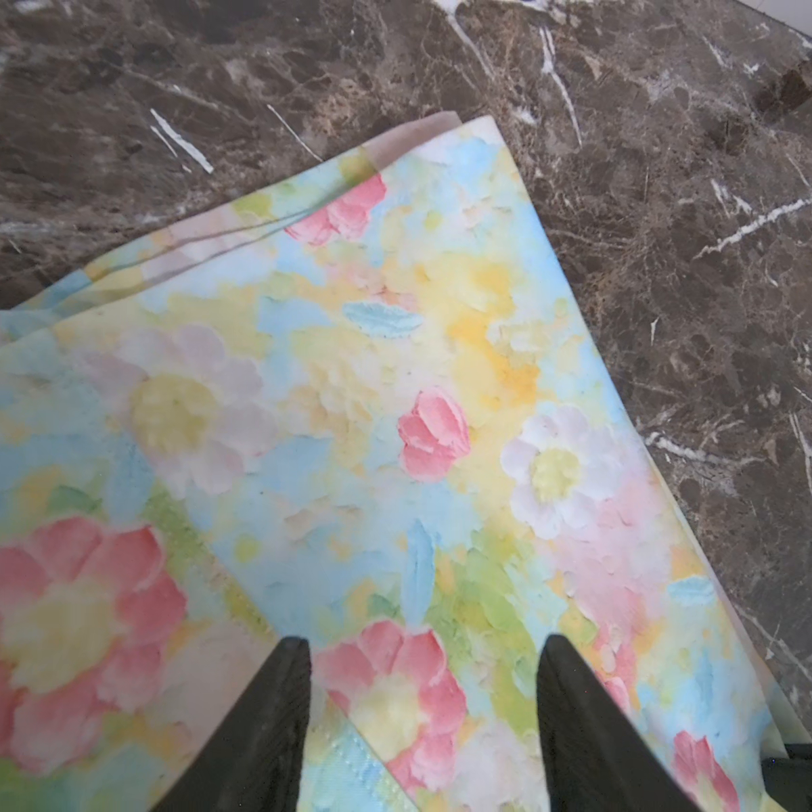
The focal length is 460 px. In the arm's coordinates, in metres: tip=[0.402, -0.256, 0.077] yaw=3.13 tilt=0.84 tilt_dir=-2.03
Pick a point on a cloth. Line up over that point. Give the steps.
Cloth: at (294, 424)
Spot straight below the gripper: (335, 624)
Error right in the picture ~ -0.018 m
Error up in the picture ~ 0.059 m
Picture right, in the arm's axes = (cos(yaw), sin(yaw)) = (cos(3.13), sin(3.13)) = (-1.000, 0.012)
Picture up, in the arm's axes = (-sin(yaw), cos(yaw)) = (-0.012, -1.000)
Move = error right * picture right + error up * picture up = -0.018 * (-1.000, 0.012) + 0.059 * (-0.012, -1.000) = (0.017, -0.059) m
New position = tip + move = (0.402, -0.256) + (0.017, -0.059) = (0.419, -0.315) m
Length of the move = sqrt(0.017**2 + (-0.059)**2) = 0.061 m
Lined up already (within 0.02 m)? 0.061 >= 0.02, so no
